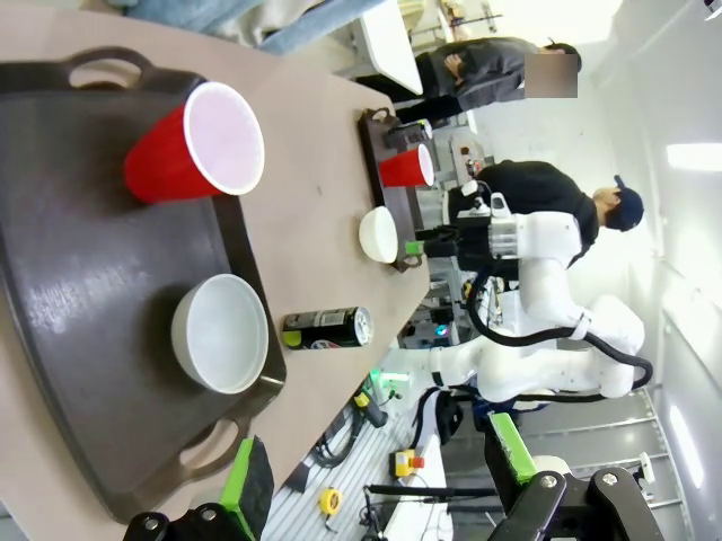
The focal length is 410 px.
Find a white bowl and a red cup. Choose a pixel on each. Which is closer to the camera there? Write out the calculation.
White bowl: pixel (219, 331), depth ≈ 41.1 cm
Red cup: pixel (188, 147), depth ≈ 27.1 cm
Depths: 27.1 < 41.1
Closer to the camera: red cup
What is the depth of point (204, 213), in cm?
44.4
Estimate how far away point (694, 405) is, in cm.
236.8
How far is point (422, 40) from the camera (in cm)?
343.3
